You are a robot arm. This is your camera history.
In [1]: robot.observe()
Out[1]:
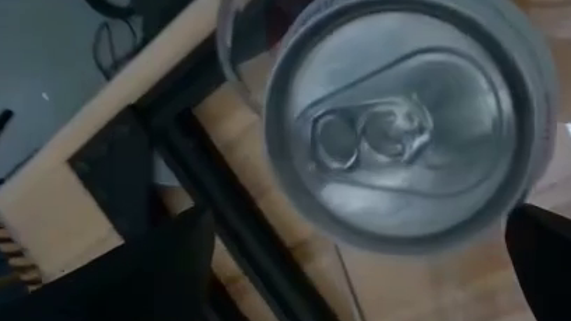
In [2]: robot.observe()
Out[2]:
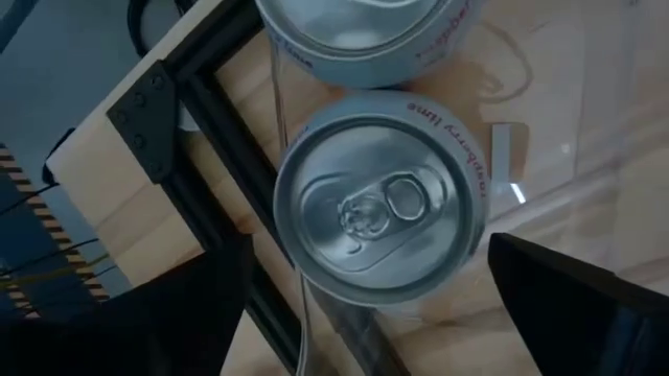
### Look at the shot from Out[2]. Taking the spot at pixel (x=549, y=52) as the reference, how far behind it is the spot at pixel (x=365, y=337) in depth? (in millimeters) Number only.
59

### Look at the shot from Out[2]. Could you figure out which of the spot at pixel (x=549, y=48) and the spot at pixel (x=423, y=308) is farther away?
spot at pixel (x=423, y=308)

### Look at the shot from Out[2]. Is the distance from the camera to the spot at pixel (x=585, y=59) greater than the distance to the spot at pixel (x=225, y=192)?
No.

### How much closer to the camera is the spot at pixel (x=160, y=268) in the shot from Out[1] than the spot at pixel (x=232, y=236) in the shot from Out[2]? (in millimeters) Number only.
176

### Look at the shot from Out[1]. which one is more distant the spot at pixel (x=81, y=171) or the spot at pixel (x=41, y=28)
spot at pixel (x=41, y=28)

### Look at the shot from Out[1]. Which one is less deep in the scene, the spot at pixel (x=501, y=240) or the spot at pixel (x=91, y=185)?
spot at pixel (x=501, y=240)

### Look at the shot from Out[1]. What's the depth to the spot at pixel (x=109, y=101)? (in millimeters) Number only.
266

